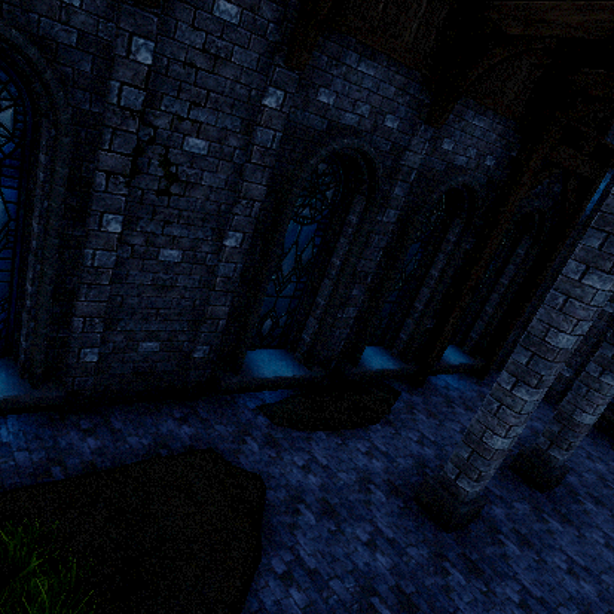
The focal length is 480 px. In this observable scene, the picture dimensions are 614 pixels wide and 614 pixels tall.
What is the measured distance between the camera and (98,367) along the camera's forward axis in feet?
21.8

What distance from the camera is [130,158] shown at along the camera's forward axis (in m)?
5.58

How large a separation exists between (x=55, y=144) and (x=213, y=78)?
2.07 meters

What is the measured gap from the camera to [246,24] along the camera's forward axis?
5.85 metres

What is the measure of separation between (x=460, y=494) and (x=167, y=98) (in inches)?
265

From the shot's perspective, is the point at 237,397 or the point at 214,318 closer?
the point at 214,318

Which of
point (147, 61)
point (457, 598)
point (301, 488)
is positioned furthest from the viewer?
point (301, 488)

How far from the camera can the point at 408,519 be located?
722 cm

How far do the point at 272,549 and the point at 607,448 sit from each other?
10231 mm

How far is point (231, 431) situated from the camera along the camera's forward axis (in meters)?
7.60

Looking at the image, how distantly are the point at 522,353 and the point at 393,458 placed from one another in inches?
123

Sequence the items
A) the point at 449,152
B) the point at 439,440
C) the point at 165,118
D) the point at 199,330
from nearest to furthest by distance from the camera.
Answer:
the point at 165,118
the point at 199,330
the point at 449,152
the point at 439,440

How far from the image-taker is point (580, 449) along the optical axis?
38.9 ft

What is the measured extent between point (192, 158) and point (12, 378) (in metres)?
3.77

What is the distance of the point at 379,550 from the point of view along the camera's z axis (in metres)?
6.40

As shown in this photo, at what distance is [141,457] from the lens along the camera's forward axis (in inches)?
249

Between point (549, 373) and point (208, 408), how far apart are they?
508 centimetres

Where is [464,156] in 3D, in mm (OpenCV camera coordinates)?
(2824, -2737, 9489)

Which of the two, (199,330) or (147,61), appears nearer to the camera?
(147,61)

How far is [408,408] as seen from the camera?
421 inches

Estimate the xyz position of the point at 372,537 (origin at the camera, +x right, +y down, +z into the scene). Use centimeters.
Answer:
(87, 322, 659)

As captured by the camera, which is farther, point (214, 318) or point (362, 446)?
point (362, 446)

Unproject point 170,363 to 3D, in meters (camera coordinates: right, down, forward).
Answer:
(-2.25, 0.93, 7.43)
